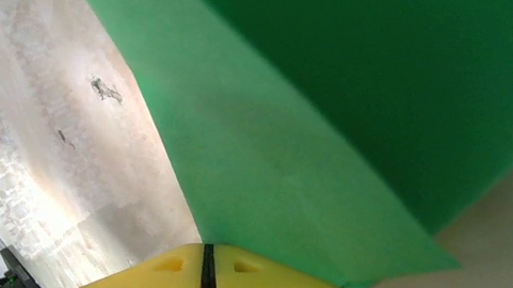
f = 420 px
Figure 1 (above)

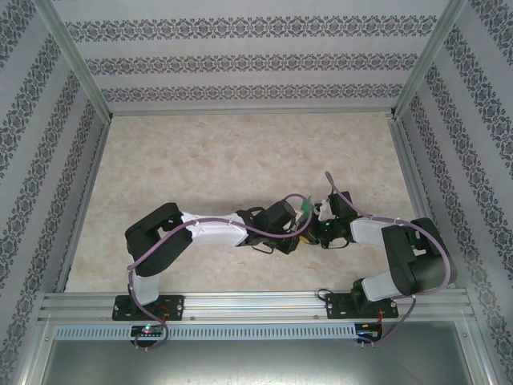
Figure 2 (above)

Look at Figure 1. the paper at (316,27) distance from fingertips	2.4 inches
